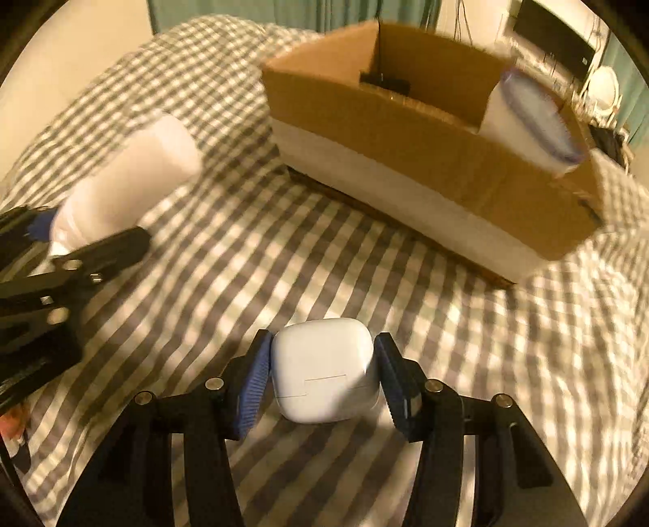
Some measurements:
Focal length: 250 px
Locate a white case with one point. <325, 375>
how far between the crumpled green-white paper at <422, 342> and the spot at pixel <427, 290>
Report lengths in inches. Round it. I can't answer that: there isn't a crumpled green-white paper in the photo.
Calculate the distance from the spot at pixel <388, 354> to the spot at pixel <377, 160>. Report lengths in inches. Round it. I'd say 4 in.
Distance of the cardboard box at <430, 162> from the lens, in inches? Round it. Approximately 4 in.
